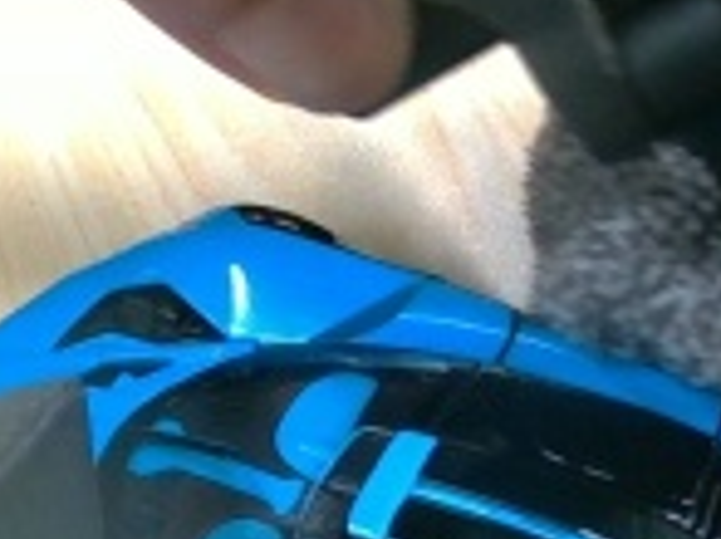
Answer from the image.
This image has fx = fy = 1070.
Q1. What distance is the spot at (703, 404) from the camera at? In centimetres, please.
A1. 10.9

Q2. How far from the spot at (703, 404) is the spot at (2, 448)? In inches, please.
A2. 2.7

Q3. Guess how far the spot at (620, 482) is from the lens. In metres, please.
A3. 0.094

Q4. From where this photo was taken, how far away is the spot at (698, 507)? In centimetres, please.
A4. 9.6

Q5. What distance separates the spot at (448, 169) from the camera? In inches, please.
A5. 7.0

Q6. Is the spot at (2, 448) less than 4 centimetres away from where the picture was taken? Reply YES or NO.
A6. NO.

